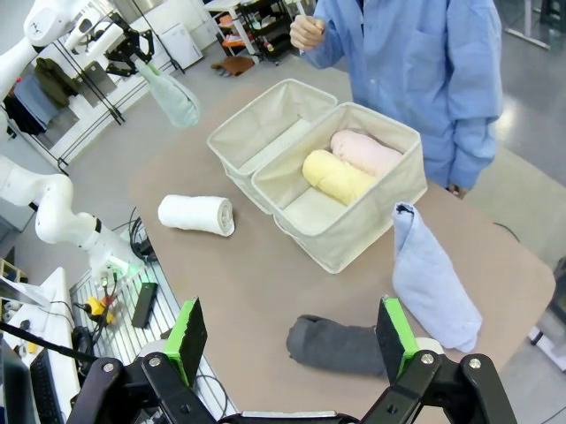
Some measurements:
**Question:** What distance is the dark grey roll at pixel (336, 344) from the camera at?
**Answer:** 0.462 m

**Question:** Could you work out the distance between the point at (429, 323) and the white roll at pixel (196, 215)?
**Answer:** 0.548 m

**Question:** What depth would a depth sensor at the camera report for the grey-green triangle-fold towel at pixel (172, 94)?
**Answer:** 0.630 m

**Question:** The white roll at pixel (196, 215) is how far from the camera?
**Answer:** 0.738 m

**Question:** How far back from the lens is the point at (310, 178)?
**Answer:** 0.691 m

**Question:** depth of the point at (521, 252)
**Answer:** 0.483 m

